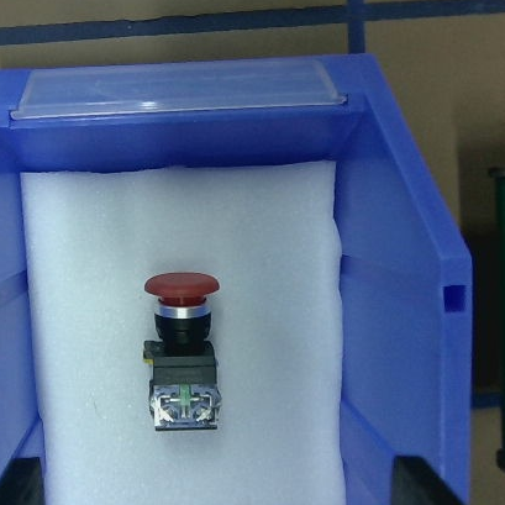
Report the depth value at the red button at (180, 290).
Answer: 28.2 centimetres
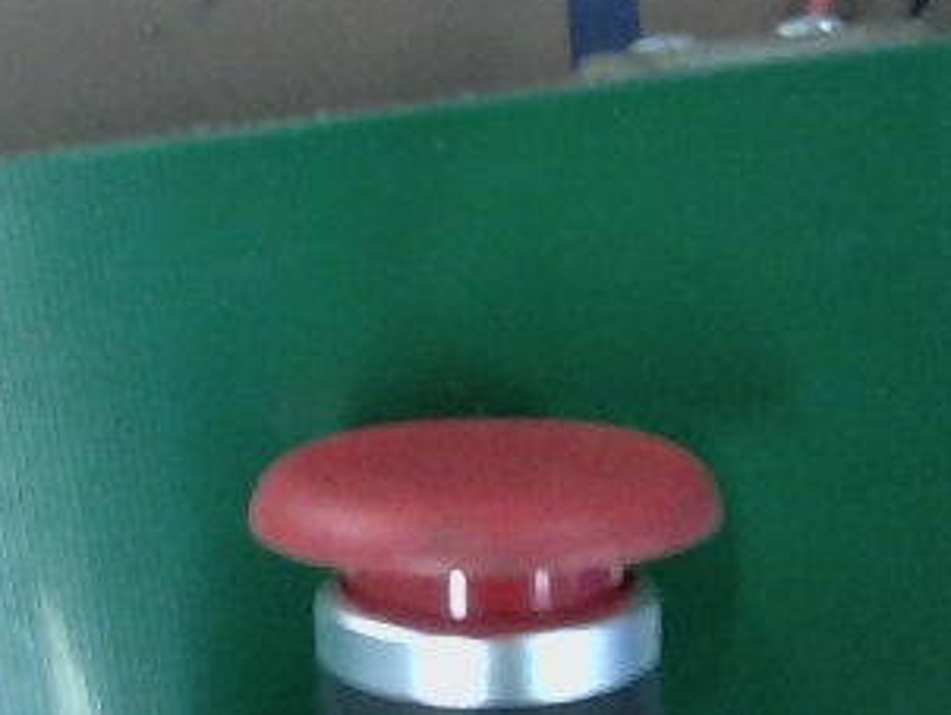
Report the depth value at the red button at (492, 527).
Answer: 12.4 centimetres
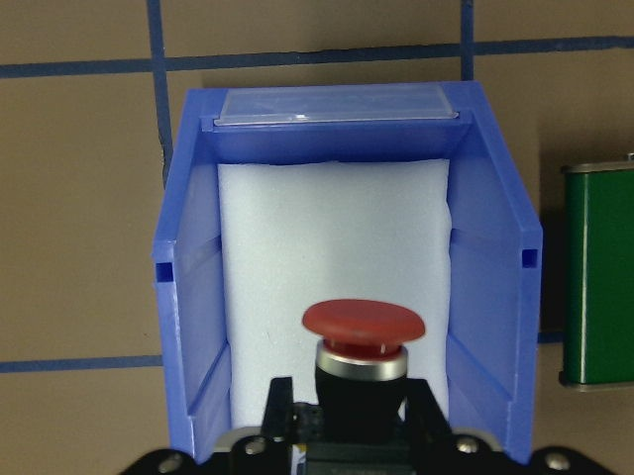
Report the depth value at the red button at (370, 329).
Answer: 13.1 centimetres
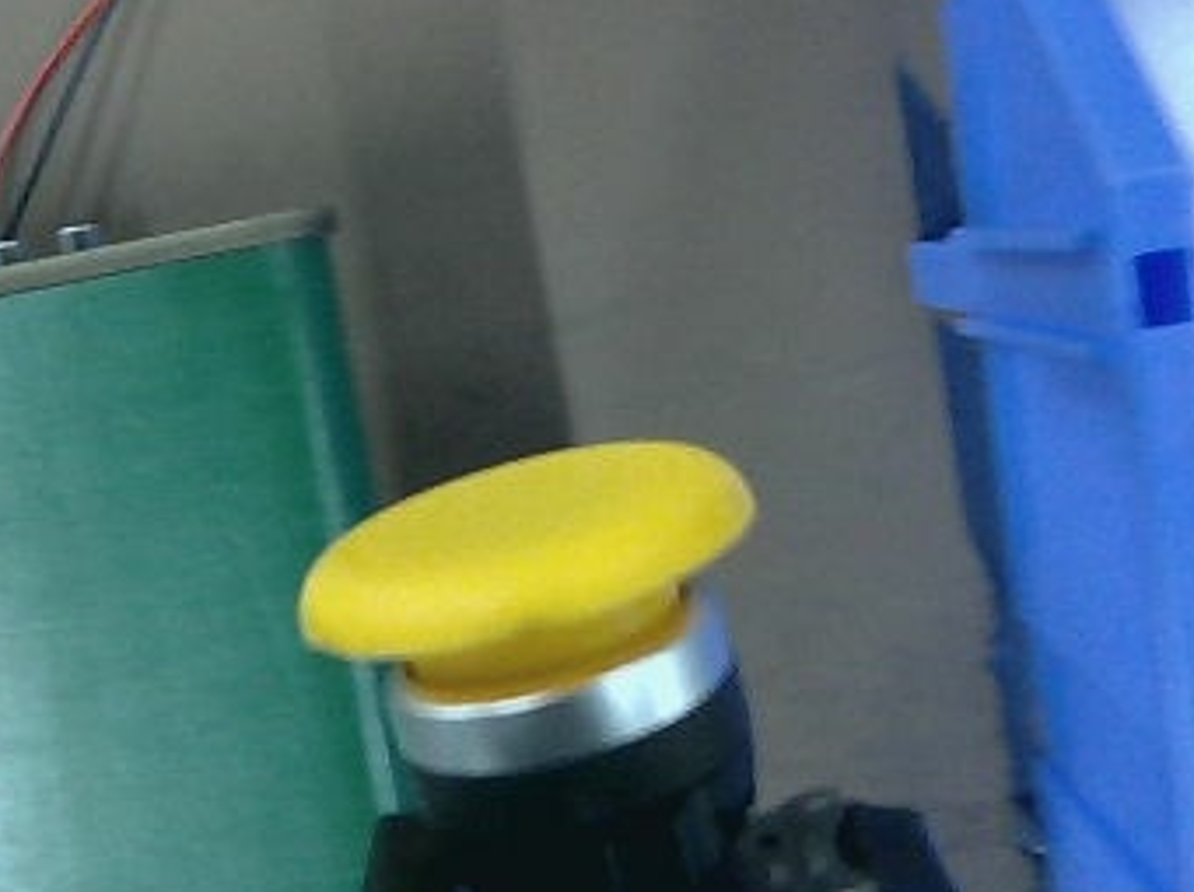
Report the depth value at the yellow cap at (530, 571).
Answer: 13.8 centimetres
